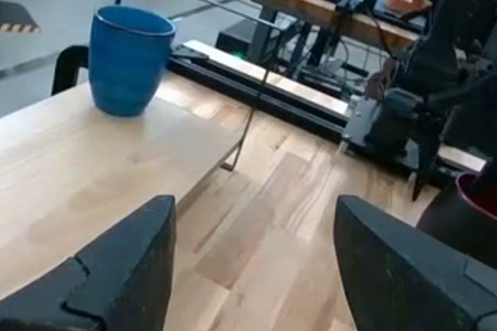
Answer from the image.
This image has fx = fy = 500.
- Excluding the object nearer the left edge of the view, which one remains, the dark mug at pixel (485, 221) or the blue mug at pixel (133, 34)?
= the dark mug
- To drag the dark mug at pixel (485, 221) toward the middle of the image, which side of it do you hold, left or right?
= left
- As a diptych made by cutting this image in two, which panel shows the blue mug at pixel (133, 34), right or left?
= left
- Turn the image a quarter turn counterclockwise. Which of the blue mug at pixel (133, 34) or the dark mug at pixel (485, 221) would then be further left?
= the blue mug
